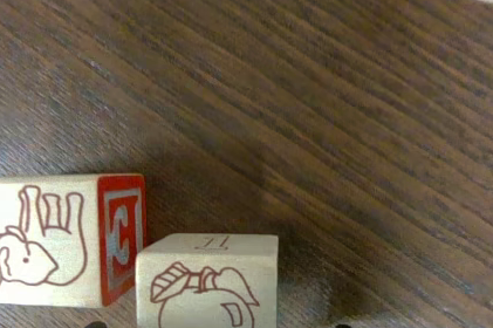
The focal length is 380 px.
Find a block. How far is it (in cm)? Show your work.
Position in the image: (61, 223)
Opposite edges: (60, 176), (60, 305)
Apparent size = 305 − 176 = 129 px
Actual size ≈ 2.9 cm
Distance = focal length × actual size / apparent size = 380 × 2.9 / 129 = 8.5 cm
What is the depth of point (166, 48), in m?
0.108
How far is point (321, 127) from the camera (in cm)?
10.3
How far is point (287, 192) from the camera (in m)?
0.106
